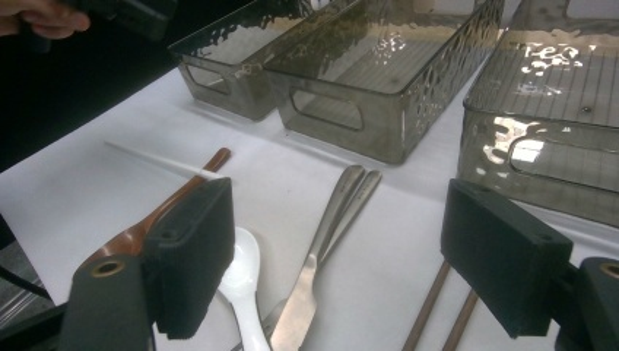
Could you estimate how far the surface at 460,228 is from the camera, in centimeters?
Estimated at 9.0cm.
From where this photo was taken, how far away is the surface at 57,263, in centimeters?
Approximately 29.7cm.
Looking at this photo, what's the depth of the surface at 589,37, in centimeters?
I'd say 34.6cm.
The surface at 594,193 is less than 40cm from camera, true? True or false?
True.
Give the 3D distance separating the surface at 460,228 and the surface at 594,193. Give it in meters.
It's about 0.173m.
